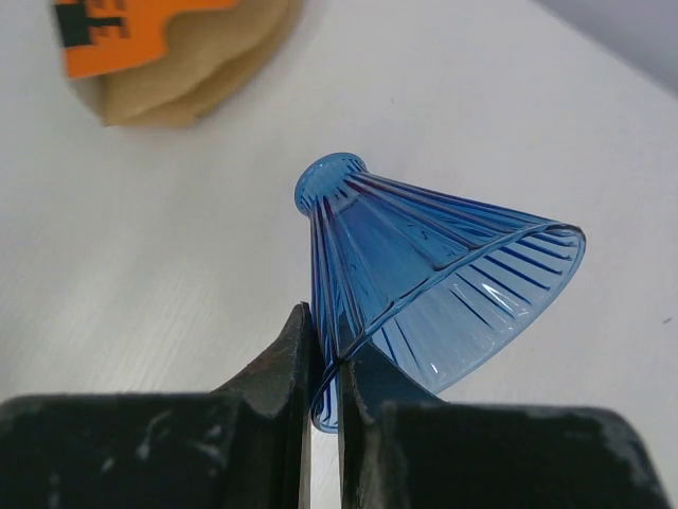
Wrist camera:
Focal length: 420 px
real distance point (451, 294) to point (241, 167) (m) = 0.18
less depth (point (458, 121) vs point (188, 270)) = point (188, 270)
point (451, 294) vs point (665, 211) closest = point (451, 294)
